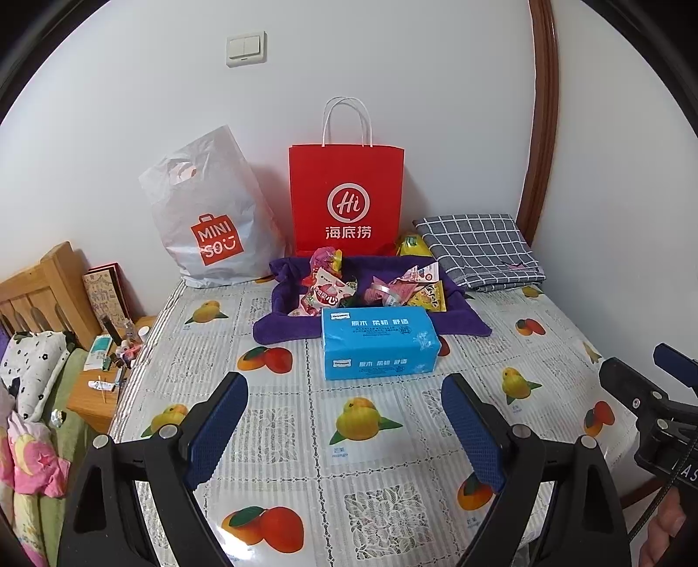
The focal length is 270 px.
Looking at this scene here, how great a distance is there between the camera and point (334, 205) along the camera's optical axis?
0.509 metres

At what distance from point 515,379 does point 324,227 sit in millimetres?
454

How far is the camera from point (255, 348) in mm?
390

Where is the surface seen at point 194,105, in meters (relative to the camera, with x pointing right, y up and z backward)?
(-0.333, 0.442, -0.408)

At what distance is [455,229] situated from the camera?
2.056 ft

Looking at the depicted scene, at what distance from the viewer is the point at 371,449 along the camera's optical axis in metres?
0.269

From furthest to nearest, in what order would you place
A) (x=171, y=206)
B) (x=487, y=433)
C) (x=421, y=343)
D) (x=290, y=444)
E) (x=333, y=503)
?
(x=171, y=206)
(x=421, y=343)
(x=290, y=444)
(x=333, y=503)
(x=487, y=433)

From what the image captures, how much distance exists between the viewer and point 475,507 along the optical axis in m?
0.197

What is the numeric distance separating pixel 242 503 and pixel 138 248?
707 mm

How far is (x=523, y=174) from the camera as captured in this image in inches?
24.04

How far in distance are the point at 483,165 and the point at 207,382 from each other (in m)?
0.796

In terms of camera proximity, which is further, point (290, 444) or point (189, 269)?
point (189, 269)

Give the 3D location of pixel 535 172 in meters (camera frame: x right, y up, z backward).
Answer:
(0.570, 0.387, -0.573)

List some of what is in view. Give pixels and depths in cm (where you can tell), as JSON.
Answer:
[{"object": "red paper bag", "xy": [347, 201], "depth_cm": 50.6}, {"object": "purple cloth", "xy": [284, 325], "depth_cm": 39.9}, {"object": "folded grey checked cloth", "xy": [480, 249], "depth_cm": 61.0}, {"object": "white Miniso plastic bag", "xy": [210, 218], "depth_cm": 44.2}, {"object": "blue tissue pack", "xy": [378, 343], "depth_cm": 33.0}, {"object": "cluttered nightstand", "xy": [109, 375]}]

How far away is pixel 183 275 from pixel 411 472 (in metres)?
0.571

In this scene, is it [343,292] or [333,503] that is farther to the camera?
[343,292]

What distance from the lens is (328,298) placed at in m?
0.415

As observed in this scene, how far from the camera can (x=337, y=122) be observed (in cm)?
49.7
